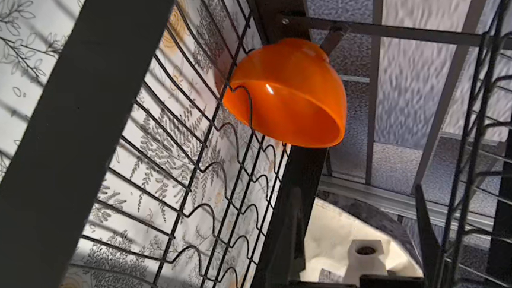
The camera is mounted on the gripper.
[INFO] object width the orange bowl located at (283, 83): 9.3 cm
